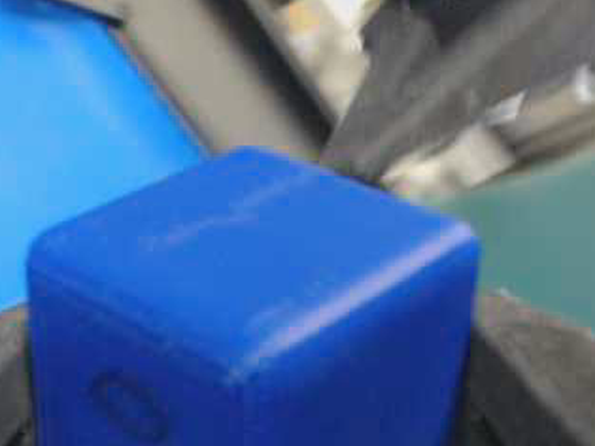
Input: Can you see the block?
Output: Yes
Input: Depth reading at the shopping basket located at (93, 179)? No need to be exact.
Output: I can't spot any shopping basket.
